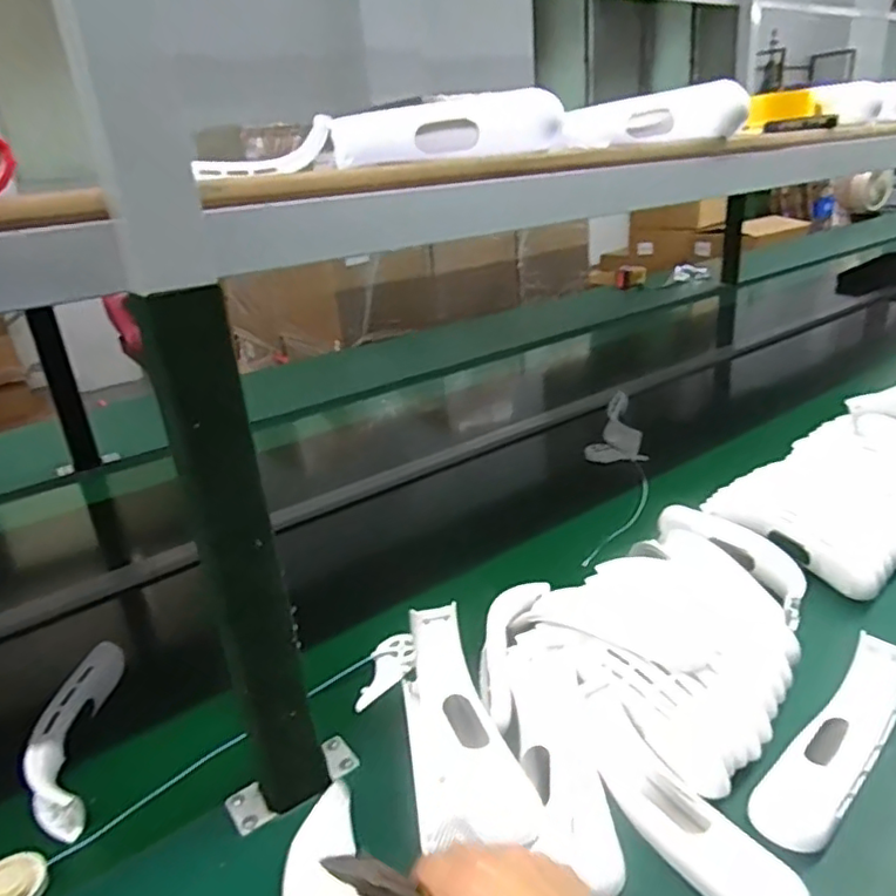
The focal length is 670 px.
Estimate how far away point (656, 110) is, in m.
0.690
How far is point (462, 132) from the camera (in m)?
0.582
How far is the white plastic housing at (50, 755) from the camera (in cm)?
59.0
